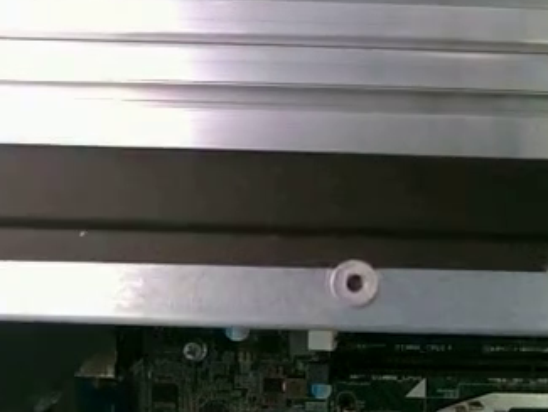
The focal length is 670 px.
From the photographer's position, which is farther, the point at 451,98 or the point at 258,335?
the point at 451,98

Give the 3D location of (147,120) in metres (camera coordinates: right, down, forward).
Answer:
(-0.046, -0.031, 0.253)

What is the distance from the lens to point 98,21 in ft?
0.836

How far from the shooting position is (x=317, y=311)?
7.0 centimetres

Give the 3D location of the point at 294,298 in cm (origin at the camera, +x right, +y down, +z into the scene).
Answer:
(0.2, 1.0, 7.0)

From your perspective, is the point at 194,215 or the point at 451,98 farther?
the point at 451,98

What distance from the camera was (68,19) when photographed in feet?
0.840

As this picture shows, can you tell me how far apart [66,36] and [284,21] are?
0.081m

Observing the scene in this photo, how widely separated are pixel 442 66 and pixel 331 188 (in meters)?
0.189

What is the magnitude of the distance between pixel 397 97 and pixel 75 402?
0.149m

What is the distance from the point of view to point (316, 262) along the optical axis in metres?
0.070

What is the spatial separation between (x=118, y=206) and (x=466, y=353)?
0.167 m

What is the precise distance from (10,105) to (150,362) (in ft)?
0.361

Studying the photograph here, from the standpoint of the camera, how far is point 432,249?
69mm

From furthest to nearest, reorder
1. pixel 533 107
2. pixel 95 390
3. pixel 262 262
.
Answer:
pixel 533 107, pixel 95 390, pixel 262 262

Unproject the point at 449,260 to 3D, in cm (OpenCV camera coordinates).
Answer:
(1.8, 0.6, 6.8)

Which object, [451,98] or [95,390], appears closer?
[95,390]

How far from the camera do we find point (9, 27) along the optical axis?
25.9cm

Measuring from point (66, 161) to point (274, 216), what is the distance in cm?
2.3

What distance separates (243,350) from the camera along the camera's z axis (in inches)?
8.65

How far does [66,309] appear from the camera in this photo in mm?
73

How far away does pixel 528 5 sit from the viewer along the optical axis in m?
0.238

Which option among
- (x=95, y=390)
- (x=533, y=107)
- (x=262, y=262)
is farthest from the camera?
(x=533, y=107)
